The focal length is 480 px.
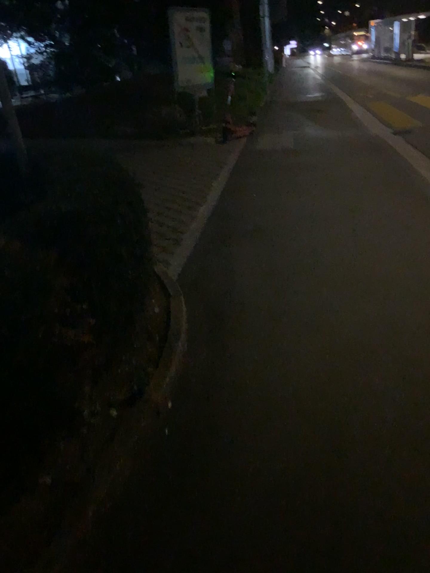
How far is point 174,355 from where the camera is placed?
251cm

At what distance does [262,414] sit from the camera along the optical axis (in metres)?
2.11

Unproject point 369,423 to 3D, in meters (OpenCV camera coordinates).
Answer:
(0.66, 0.60, 2.01)

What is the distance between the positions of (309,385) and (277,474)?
1.87ft

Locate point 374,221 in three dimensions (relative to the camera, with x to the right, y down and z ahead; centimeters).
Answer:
(146, -53, 435)

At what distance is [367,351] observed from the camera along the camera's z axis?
2.50 meters

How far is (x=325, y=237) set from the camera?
13.4ft

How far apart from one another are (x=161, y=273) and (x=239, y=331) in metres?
1.01

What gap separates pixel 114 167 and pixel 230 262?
4.34 feet

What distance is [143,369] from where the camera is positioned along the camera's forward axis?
2357 mm

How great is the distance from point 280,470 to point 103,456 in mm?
676

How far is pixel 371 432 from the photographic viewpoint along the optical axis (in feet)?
6.44

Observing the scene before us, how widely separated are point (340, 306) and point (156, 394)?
4.49 ft

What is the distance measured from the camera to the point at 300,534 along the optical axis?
1.56 m

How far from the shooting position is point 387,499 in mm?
1665

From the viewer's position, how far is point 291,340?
265 cm

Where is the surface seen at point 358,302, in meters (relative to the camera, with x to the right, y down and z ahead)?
(0.91, 0.14, 3.00)
